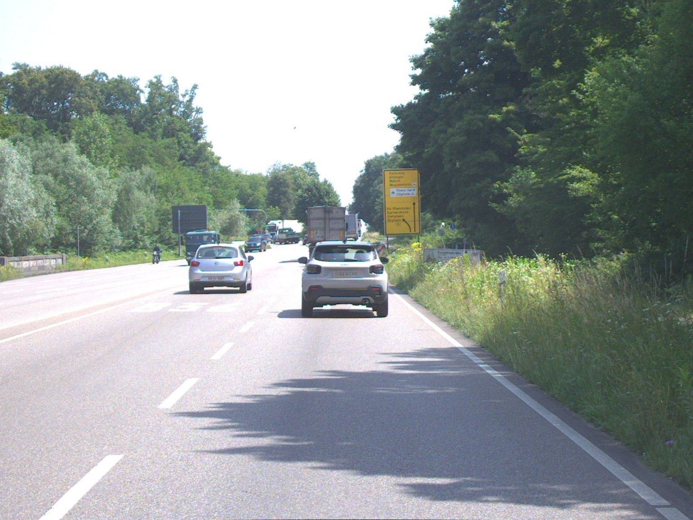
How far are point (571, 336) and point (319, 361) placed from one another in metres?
3.71

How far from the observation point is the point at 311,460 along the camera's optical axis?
10.6m

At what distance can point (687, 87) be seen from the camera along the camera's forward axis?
128 feet

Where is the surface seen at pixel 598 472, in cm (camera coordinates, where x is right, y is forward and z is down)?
(173, 1016, 144)

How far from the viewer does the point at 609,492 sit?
9.22 metres

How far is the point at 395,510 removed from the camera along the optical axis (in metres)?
8.58

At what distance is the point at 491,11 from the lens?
259 feet

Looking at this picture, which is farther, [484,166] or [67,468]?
[484,166]

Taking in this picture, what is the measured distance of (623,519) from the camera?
8.35 m

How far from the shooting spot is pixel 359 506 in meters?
8.74

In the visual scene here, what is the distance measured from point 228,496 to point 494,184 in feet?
225

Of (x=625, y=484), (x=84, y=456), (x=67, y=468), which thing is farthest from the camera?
(x=84, y=456)

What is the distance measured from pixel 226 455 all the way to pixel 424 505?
8.13 feet

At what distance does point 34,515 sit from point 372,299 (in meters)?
20.6

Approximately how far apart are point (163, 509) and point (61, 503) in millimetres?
687

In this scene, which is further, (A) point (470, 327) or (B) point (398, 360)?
(A) point (470, 327)

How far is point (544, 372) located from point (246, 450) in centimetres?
558

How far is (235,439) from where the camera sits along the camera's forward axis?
1176cm

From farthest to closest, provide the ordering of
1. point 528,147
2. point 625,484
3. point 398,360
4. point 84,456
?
point 528,147, point 398,360, point 84,456, point 625,484

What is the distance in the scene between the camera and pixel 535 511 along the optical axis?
8513 millimetres

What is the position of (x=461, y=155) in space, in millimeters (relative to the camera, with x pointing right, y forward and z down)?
(6157, 79248, -5523)

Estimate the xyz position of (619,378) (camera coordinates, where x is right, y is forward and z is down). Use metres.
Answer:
(2.39, 12.98, 1.02)

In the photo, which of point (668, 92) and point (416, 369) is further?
point (668, 92)
